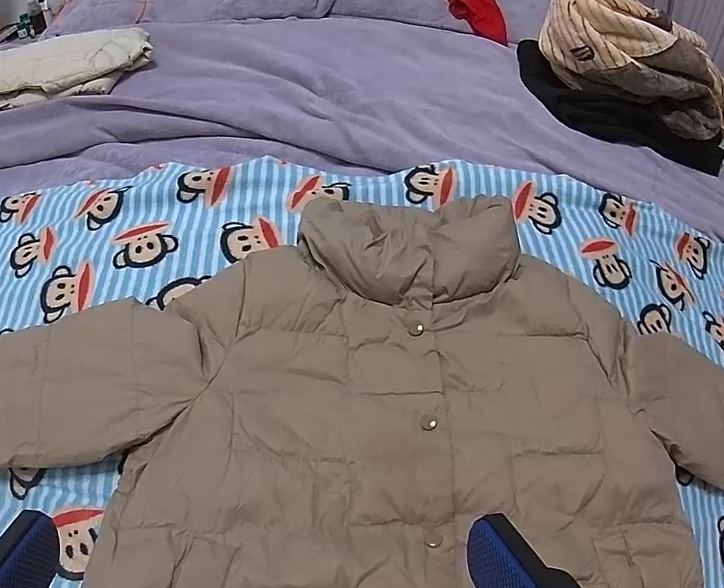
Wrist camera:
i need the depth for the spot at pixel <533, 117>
~30.7 inches
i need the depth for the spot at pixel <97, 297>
~19.3 inches
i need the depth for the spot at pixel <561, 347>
~18.7 inches
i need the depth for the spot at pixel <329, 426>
~16.1 inches
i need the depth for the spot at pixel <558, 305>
~19.6 inches
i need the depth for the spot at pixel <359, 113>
~28.9 inches
